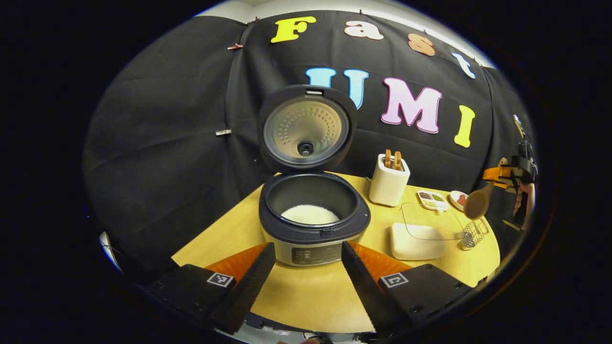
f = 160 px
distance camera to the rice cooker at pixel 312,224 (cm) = 25.1
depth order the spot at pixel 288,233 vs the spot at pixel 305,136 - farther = spot at pixel 305,136
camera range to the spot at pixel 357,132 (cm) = 72.6
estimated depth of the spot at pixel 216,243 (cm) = 32.6
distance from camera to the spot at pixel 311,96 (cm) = 26.8
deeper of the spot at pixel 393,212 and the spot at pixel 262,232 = spot at pixel 393,212
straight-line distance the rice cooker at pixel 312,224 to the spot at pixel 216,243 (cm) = 29.5
